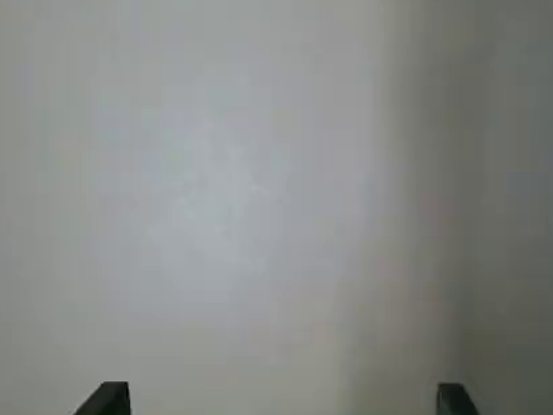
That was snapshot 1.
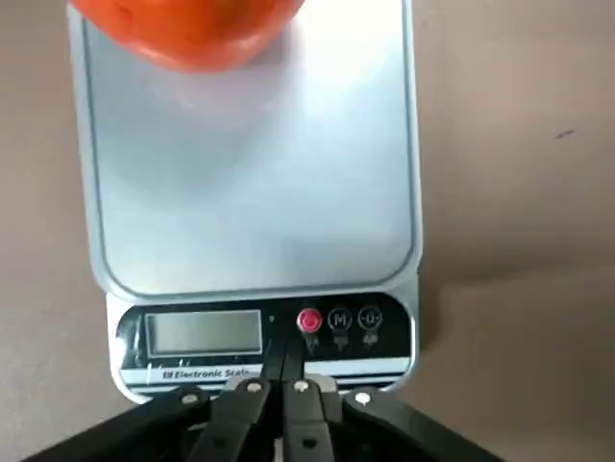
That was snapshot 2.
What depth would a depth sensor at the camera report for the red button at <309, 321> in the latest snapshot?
The depth is 0.183 m.
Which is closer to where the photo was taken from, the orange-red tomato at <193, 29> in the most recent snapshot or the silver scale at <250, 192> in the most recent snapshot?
The orange-red tomato is nearer the lens.
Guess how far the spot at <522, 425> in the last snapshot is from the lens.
Its depth is about 0.208 m.
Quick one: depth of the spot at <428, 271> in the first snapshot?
Somewhere near 0.619 m.
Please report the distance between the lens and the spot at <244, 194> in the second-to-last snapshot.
Roughly 0.617 m.
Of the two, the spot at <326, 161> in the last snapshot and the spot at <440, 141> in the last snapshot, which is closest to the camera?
That's the spot at <326, 161> in the last snapshot.
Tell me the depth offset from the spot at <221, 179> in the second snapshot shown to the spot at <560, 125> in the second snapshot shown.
I'd say 0.036 m.
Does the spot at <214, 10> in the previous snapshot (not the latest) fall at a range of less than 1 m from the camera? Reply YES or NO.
YES
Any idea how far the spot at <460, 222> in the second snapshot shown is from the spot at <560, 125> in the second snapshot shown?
0.076 m
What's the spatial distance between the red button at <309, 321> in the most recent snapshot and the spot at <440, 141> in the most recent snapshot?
Looks like 0.117 m.
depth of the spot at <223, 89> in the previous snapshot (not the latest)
The spot at <223, 89> in the previous snapshot (not the latest) sits about 0.589 m away.
